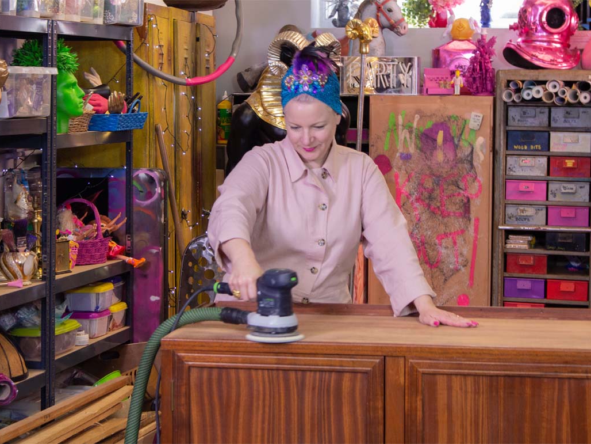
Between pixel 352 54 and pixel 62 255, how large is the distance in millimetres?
2567

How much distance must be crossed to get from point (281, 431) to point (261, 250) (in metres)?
0.69

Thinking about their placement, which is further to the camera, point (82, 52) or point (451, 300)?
point (451, 300)

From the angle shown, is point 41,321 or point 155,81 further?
point 155,81

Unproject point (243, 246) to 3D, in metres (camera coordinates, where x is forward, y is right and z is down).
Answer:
(1.78, -0.12, 0.06)

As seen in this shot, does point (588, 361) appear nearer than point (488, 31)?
Yes

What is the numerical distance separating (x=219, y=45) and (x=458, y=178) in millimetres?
1854

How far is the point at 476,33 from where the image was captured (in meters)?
5.11

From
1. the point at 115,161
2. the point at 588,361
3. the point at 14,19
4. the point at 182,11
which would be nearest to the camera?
the point at 588,361

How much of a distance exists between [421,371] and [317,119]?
2.59ft

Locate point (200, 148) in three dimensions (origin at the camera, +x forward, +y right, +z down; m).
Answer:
(4.74, -0.57, -0.44)

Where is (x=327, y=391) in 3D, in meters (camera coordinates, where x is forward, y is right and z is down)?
(1.54, 0.06, 0.33)

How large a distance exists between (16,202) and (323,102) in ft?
4.51

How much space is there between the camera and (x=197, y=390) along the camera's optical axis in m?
1.57

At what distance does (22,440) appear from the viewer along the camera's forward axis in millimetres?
2486

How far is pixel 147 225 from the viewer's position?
11.8 ft

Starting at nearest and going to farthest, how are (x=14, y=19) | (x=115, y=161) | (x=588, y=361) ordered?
(x=588, y=361)
(x=14, y=19)
(x=115, y=161)

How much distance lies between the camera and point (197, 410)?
157 cm

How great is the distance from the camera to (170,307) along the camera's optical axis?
4.19 metres

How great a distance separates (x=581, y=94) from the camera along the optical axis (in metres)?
4.51

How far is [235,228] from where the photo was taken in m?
1.83

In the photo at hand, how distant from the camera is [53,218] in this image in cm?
285

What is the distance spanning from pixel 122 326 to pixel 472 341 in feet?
7.50
